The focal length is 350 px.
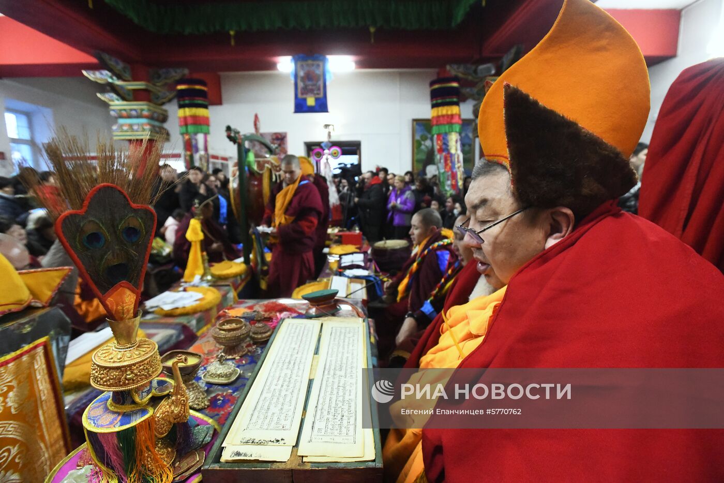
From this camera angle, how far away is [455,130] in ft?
20.5

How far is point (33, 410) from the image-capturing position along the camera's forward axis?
34.7 inches

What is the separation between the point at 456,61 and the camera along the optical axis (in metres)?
5.74

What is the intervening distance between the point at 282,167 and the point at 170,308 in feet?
6.39

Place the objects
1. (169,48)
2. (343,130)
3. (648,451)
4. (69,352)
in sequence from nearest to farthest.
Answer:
(648,451)
(69,352)
(169,48)
(343,130)

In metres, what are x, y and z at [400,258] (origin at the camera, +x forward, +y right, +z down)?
(3.41, 0.37, 0.16)

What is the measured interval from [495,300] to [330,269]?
2346 mm

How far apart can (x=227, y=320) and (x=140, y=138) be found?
29.8 inches

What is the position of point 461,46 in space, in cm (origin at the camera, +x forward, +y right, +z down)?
(539, 155, -303)

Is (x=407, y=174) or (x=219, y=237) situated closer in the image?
(x=219, y=237)

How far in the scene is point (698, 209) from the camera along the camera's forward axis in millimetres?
1098

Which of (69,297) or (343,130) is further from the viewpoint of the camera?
(343,130)

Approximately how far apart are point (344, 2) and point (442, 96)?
2.30 meters

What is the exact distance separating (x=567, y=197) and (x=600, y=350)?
0.31 m

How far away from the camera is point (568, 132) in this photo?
70 centimetres

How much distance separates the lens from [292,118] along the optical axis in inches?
358

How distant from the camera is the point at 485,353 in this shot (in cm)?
71

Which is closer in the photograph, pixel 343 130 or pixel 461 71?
pixel 461 71

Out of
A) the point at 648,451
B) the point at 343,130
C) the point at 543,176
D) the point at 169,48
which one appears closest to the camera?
the point at 648,451

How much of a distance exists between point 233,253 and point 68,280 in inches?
85.6

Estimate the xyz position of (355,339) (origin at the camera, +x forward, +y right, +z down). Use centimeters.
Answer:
(125, -2, 35)

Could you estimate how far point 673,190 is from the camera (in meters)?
1.22

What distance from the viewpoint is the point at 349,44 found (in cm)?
540
